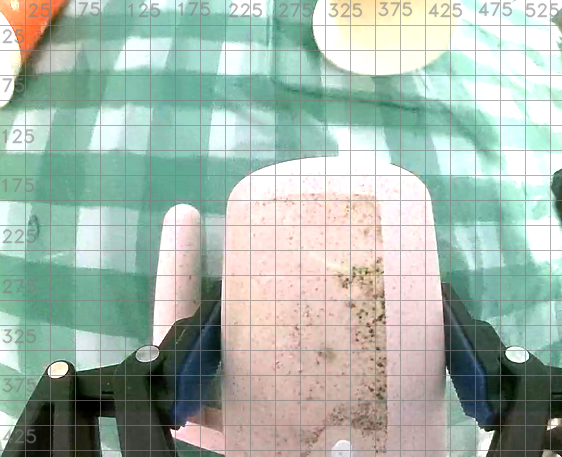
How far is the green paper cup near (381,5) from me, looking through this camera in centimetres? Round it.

19

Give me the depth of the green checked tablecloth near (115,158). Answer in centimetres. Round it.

16

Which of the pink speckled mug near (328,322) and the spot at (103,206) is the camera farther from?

spot at (103,206)

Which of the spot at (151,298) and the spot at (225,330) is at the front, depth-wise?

spot at (225,330)

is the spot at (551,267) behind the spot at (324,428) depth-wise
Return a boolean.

True

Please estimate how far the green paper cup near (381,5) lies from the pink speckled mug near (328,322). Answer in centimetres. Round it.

22

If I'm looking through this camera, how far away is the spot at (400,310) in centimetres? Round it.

8

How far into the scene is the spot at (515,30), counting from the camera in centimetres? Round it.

25

